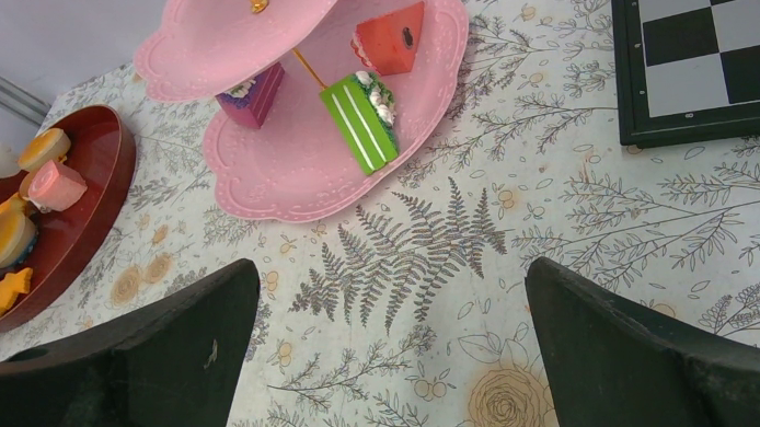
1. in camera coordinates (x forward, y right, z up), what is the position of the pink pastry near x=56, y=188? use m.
(0.533, -0.384, 0.026)
